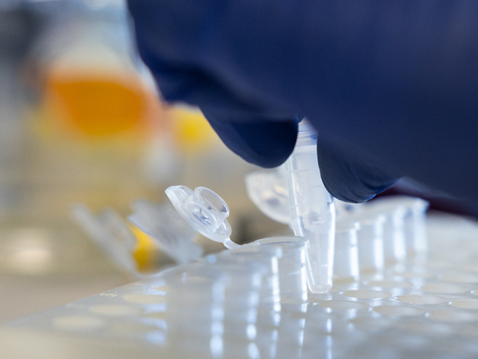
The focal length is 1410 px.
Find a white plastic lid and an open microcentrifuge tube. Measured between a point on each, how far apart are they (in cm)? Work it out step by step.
White plastic lid: pixel (202, 211), depth ~ 30.8 cm
Open microcentrifuge tube: pixel (312, 209), depth ~ 31.3 cm
Difference in the image plane ~ 2.4 cm
Depth difference = 31.3 - 30.8 = 0.5 cm
Total distance = sqrt(difference in the image plane**2 + depth difference**2) = sqrt(2.4**2 + 0.5**2) = 2.5 cm
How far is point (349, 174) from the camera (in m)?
0.296
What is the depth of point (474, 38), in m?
0.254
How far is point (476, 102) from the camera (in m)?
0.254
